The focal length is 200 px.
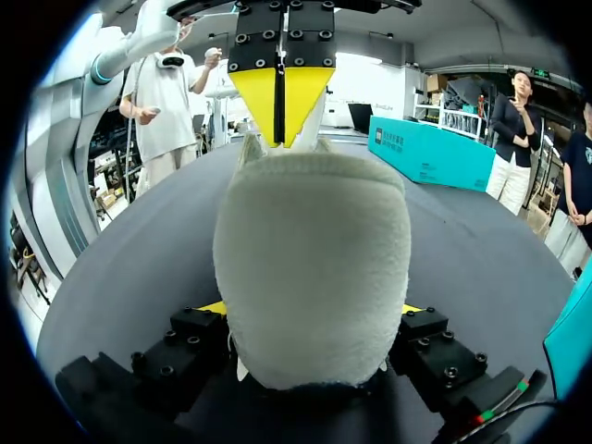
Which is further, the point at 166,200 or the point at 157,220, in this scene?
the point at 166,200

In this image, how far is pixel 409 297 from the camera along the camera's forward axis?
0.484 ft

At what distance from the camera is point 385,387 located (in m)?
0.09

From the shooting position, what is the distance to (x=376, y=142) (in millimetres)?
597

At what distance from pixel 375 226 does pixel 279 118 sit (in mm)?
58

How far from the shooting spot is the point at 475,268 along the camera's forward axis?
0.550 feet

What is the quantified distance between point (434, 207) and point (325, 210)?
1.085 ft

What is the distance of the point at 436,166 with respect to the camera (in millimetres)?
374

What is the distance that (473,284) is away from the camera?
150mm

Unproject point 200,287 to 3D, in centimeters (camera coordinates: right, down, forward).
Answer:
(-10.0, 5.4, 15.1)

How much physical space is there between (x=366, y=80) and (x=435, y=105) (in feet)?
5.23

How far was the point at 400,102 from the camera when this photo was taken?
3.47m

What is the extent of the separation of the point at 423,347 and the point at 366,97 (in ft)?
14.85

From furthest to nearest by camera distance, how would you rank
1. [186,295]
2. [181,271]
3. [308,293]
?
[181,271] > [186,295] > [308,293]

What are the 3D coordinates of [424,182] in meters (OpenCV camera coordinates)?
(0.270, -0.108, 0.398)

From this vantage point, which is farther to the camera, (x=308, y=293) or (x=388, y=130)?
(x=388, y=130)

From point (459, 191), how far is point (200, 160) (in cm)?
80.0

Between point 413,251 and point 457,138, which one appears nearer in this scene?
point 413,251

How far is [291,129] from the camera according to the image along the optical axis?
0.07m

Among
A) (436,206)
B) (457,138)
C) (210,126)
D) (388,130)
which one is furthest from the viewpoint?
(210,126)

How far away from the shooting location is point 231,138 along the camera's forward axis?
113.6 cm

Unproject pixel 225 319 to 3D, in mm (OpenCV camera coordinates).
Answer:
(-39, 42, 76)

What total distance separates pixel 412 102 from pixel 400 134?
4763mm
